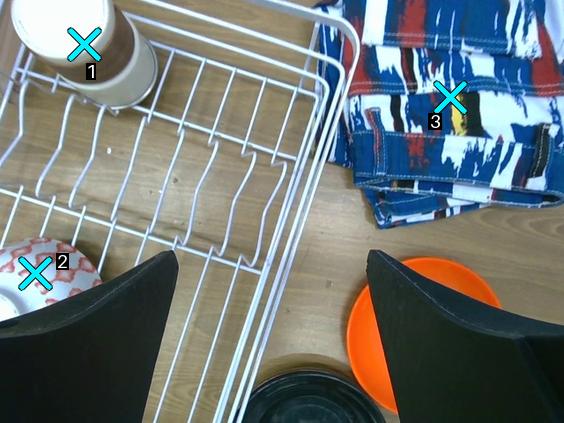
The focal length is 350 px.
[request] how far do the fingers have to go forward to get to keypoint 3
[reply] 0.187 metres from the fingertips.
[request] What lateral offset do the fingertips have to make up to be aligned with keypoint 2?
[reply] Should be 0.188 metres left.
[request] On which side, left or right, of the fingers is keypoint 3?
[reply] That's right.
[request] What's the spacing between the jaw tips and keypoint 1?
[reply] My estimate: 0.194 metres.
